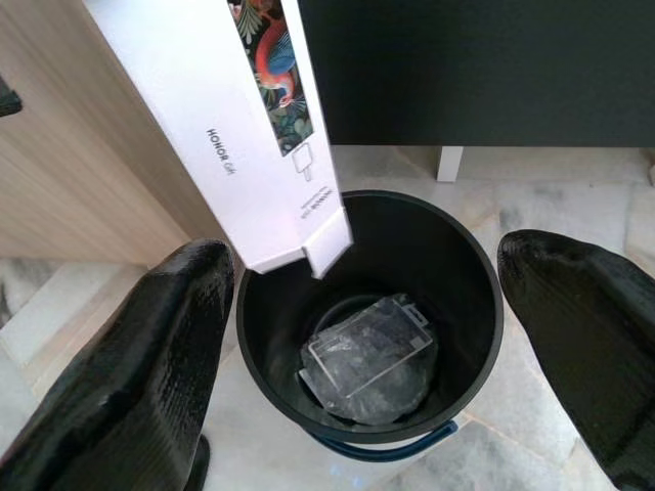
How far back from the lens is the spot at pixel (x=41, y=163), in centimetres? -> Maybe 49 centimetres.
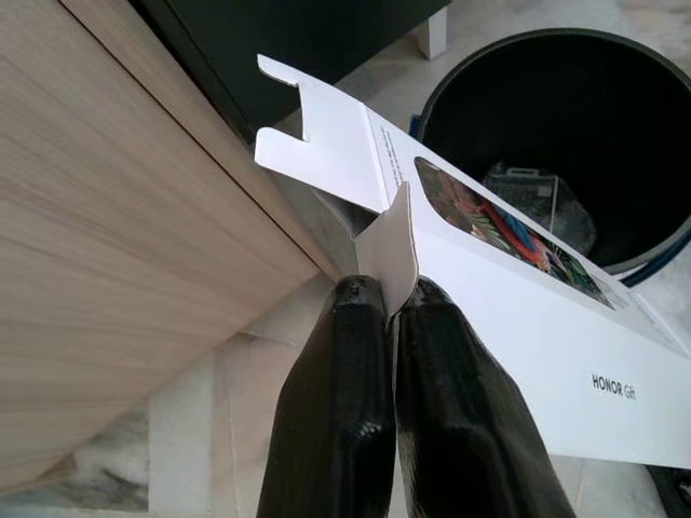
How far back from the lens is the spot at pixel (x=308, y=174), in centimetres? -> Maybe 10 centimetres.
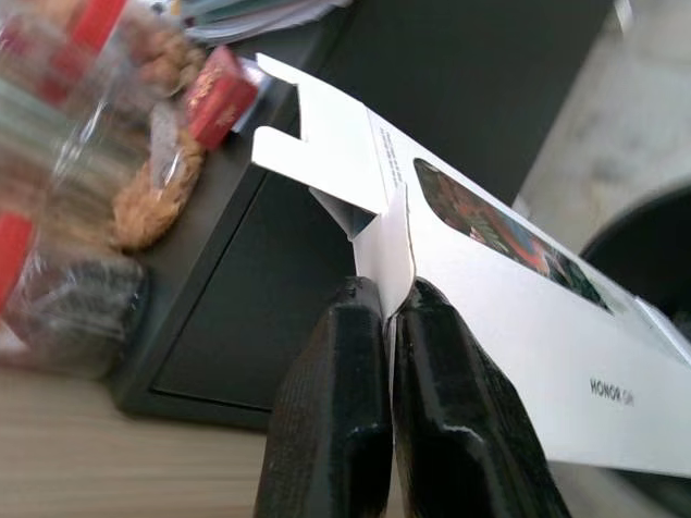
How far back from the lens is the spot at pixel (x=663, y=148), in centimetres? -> Maybe 64 centimetres.
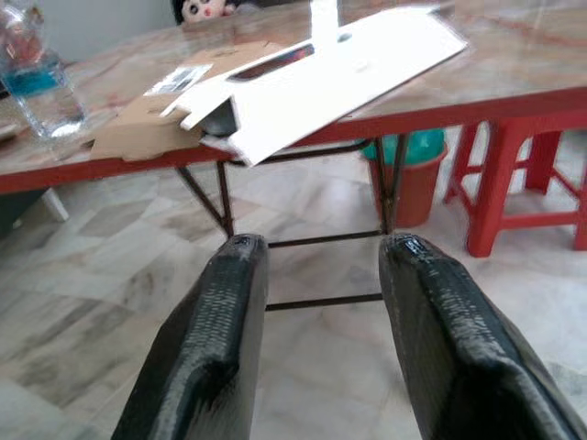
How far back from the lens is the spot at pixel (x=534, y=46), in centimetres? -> Maybe 35 centimetres.
